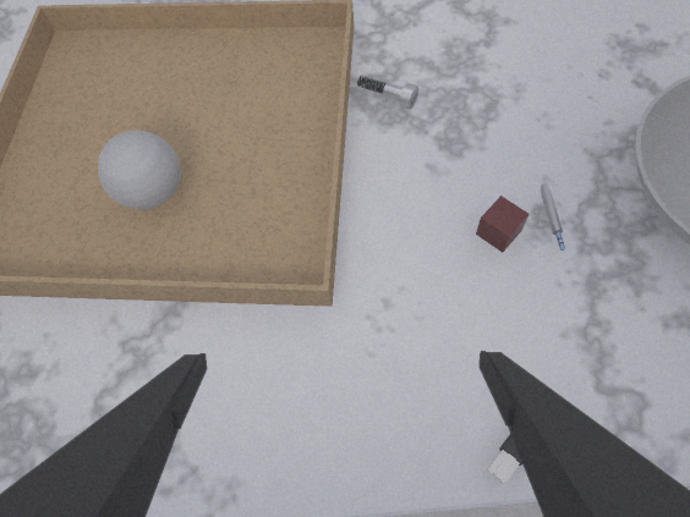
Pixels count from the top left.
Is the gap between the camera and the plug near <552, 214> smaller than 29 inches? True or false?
True.

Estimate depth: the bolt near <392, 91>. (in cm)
About 44.1 centimetres.

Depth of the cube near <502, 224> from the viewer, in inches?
About 14.5 inches.

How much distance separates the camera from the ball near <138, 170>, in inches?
About 14.7 inches.

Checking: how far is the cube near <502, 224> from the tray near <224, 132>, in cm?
About 23.2 centimetres.

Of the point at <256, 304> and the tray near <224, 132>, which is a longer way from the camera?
The tray near <224, 132>.

